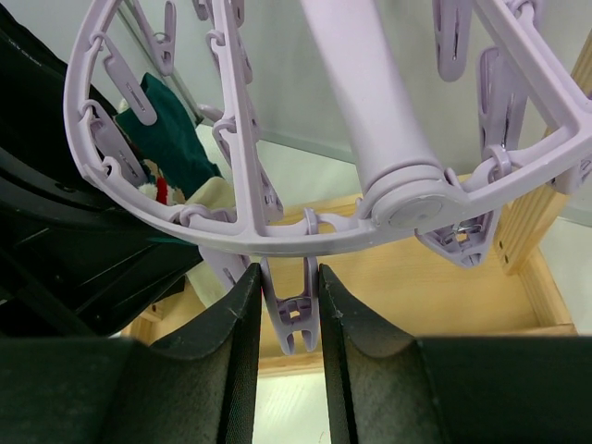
- depth to the spot at pixel (572, 40): 36.0 cm
- the spot at pixel (455, 163) camera depth: 56.2 cm
- the spot at pixel (526, 255) observed depth: 42.7 cm
- the spot at pixel (142, 216) z distance from camera: 15.1 cm
- camera depth of the spot at pixel (66, 166): 37.8 cm
- the spot at pixel (27, 141) to the spot at pixel (432, 84) straight line: 47.0 cm
